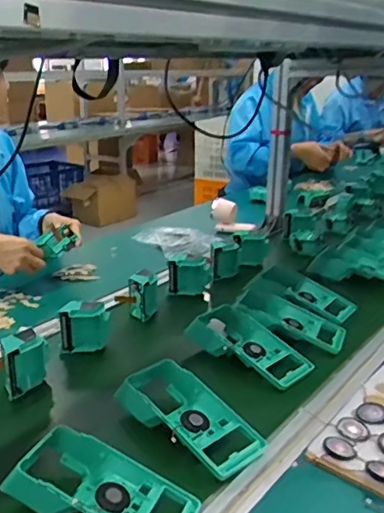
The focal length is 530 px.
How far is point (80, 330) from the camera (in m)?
0.821
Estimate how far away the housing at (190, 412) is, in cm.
64.8
